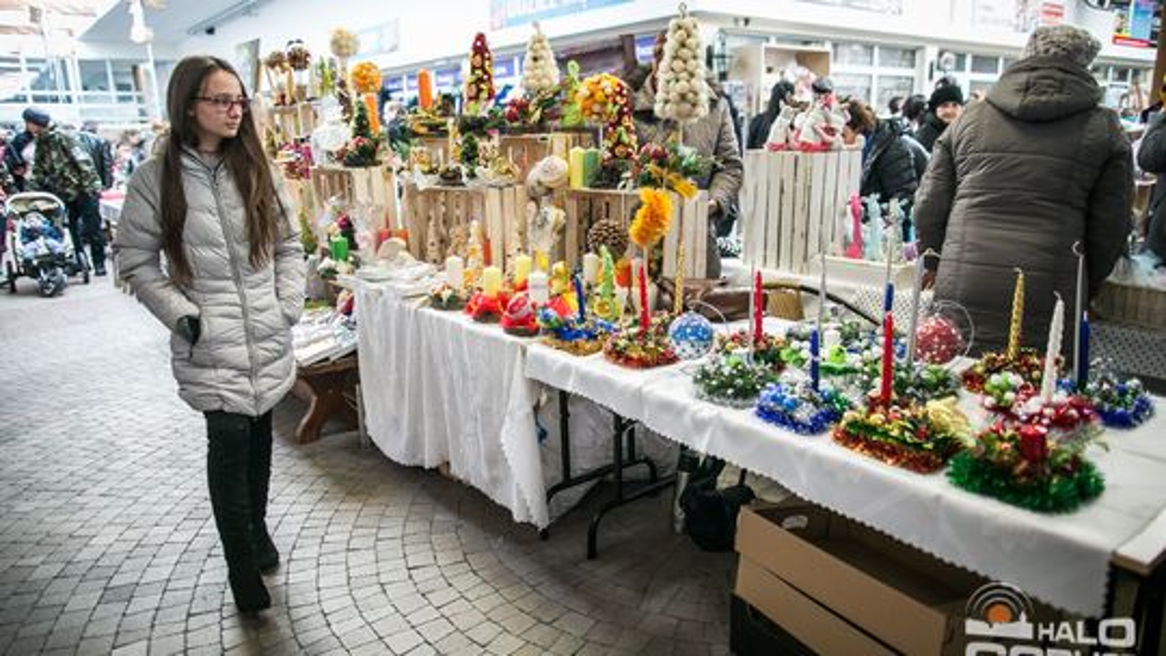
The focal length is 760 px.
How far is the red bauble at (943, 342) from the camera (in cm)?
210.2
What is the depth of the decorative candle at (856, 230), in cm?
315.0
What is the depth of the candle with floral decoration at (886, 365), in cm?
177.9
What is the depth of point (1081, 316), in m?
1.70
